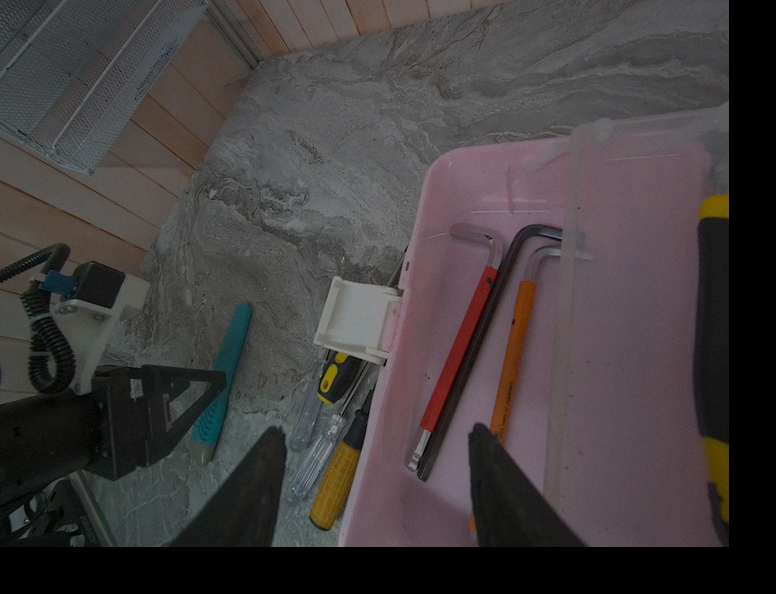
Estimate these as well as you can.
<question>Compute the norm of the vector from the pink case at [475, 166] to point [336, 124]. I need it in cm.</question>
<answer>26.9</answer>
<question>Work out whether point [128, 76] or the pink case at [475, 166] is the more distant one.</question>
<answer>point [128, 76]</answer>
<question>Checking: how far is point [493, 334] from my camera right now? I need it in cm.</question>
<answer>23.2</answer>
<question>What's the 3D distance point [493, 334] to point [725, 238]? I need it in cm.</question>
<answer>13.3</answer>
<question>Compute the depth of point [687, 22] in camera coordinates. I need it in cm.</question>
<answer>25.6</answer>
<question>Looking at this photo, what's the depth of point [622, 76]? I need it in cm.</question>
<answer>26.5</answer>
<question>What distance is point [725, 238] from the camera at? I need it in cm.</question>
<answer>12.6</answer>
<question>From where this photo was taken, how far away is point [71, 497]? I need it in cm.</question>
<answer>38.8</answer>
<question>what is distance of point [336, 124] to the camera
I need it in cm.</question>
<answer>43.7</answer>
